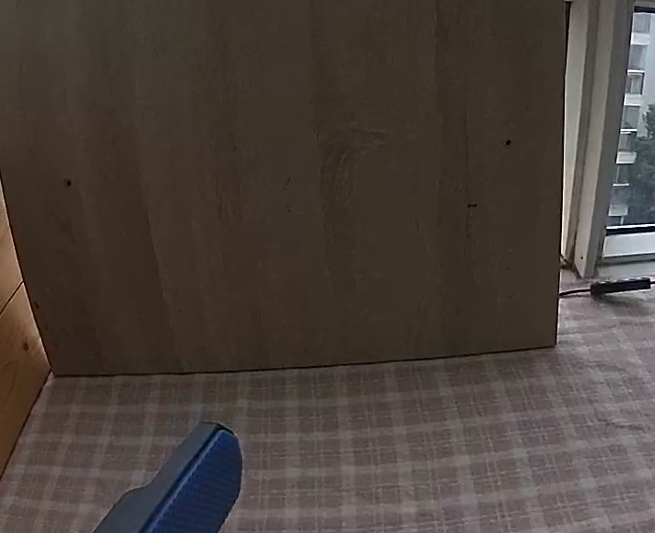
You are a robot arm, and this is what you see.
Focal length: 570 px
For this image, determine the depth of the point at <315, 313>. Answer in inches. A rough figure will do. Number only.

19

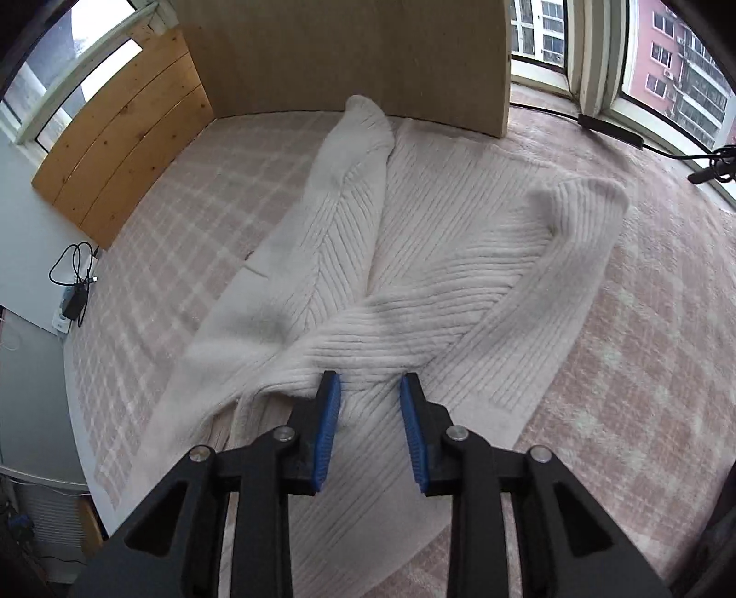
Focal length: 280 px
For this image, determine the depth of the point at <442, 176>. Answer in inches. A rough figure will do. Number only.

7

